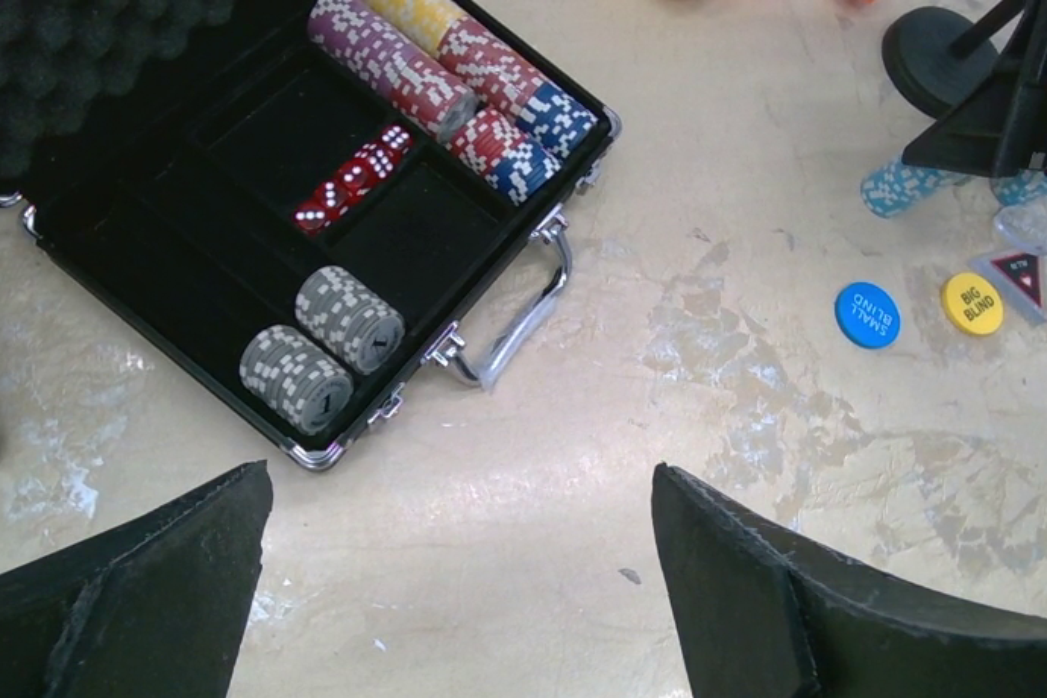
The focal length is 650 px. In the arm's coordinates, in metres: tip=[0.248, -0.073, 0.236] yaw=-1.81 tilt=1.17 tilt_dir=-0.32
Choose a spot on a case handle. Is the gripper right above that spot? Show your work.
Case handle: pixel (478, 375)
Going straight down, the gripper lands at: (399, 541)
Gap right in the picture ~ 0.041 m
Gap up in the picture ~ 0.094 m
Picture right, in the arm's axes = (cos(yaw), sin(yaw)) = (cos(-1.81), sin(-1.81)) = (-0.237, -0.972)
Picture up, in the arm's axes = (-sin(yaw), cos(yaw)) = (0.972, -0.237)
Move = gap right * picture right + gap up * picture up = 0.041 * (-0.237, -0.972) + 0.094 * (0.972, -0.237) = (0.082, -0.062) m
New position = tip + move = (0.248, -0.073) + (0.082, -0.062) = (0.330, -0.135) m
Length of the move = sqrt(0.082**2 + (-0.062)**2) = 0.103 m
Lined up (within 0.02 m)? 0.103 >= 0.02, so no
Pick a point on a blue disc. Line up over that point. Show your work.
Blue disc: pixel (867, 314)
Going straight down, the gripper lands at: (399, 541)
Gap right in the picture ~ 0.324 m
Gap up in the picture ~ 0.161 m
Picture right, in the arm's axes = (cos(yaw), sin(yaw)) = (cos(-1.81), sin(-1.81)) = (-0.237, -0.972)
Picture up, in the arm's axes = (-sin(yaw), cos(yaw)) = (0.972, -0.237)
Move = gap right * picture right + gap up * picture up = 0.324 * (-0.237, -0.972) + 0.161 * (0.972, -0.237) = (0.080, -0.353) m
New position = tip + move = (0.248, -0.073) + (0.080, -0.353) = (0.328, -0.426) m
Length of the move = sqrt(0.080**2 + (-0.353)**2) = 0.362 m
Already lined up (within 0.02 m)? 0.362 >= 0.02, so no
